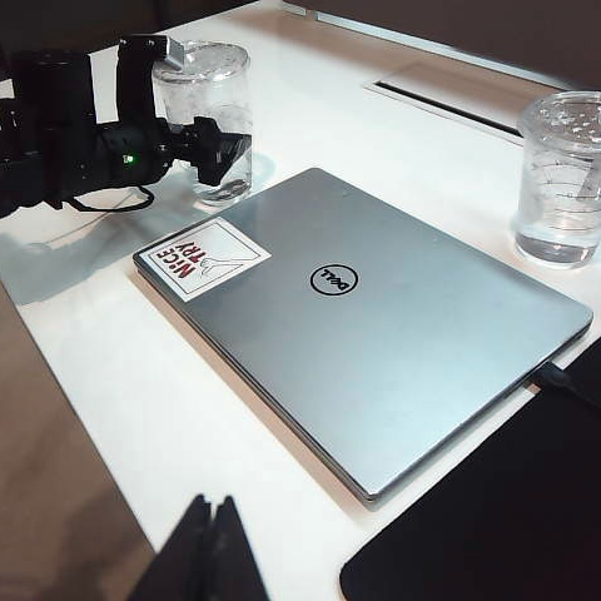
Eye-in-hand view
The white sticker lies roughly forty-four centimetres from the fingertips.
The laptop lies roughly thirty-four centimetres from the fingertips.
